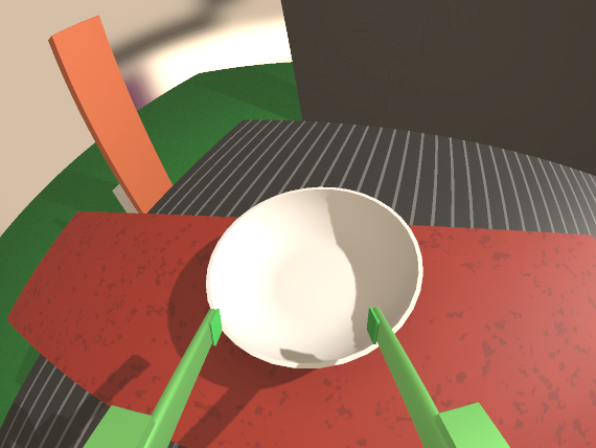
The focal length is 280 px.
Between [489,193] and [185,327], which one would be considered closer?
[185,327]

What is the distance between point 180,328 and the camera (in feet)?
0.649

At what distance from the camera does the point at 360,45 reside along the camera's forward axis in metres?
0.495

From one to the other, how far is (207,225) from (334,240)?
0.430 feet

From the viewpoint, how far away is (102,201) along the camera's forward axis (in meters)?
2.179

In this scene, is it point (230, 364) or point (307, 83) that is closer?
point (230, 364)

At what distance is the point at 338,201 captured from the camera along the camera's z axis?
0.233m

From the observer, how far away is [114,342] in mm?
191

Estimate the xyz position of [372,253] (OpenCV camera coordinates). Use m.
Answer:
(0.058, 0.023, 0.212)

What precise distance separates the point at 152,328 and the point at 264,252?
11.6 cm

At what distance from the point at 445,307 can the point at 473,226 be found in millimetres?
91

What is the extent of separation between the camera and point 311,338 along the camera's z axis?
0.569 ft

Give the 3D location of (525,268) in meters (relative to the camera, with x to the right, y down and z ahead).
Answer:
(0.194, 0.037, 0.181)

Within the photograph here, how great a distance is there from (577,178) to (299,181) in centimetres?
38.2

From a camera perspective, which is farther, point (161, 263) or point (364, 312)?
point (161, 263)

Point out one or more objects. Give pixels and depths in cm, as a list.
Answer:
- bowl [313,276]: 21.1 cm

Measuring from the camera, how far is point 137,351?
0.185m

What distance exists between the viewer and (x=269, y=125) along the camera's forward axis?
16.48 inches
